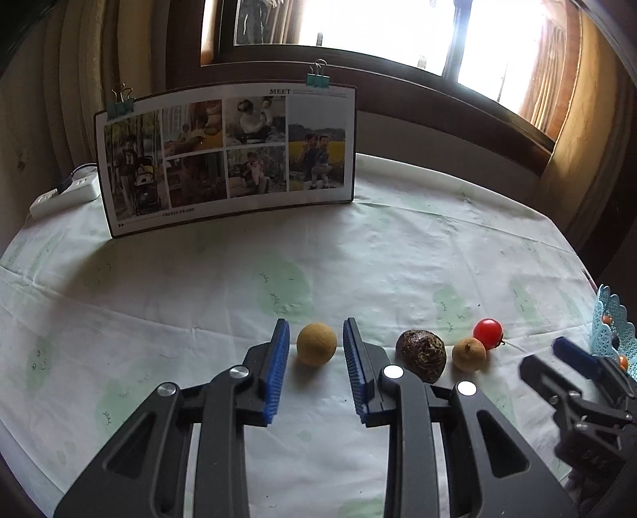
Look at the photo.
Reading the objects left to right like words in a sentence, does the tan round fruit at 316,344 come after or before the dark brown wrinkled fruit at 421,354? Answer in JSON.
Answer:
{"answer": "before"}
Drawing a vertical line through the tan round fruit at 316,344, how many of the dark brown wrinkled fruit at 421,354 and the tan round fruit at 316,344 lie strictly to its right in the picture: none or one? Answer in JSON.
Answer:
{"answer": "one"}
